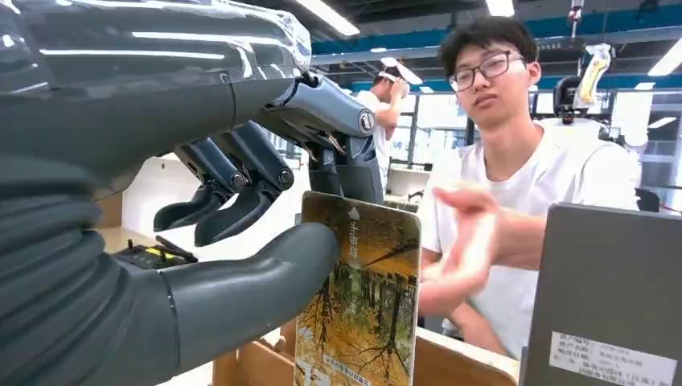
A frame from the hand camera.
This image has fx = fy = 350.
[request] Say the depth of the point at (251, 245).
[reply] Relative to the camera, the point at (251, 245) sits at a depth of 59.6 cm.
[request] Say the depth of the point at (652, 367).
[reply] Relative to the camera, the point at (652, 367) sits at a depth of 21.1 cm.
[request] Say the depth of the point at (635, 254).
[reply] Relative to the camera, the point at (635, 254) sits at a depth of 20.3 cm.
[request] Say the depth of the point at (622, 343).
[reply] Relative to the camera, the point at (622, 343) sits at a depth of 21.5 cm.
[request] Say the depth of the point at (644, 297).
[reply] Relative to the camera, the point at (644, 297) sits at a depth of 20.4 cm.
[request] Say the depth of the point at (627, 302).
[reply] Relative to the camera, the point at (627, 302) sits at a depth of 20.9 cm.
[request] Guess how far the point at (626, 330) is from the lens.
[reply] Looking through the camera, the point at (626, 330) is about 21.3 cm away.
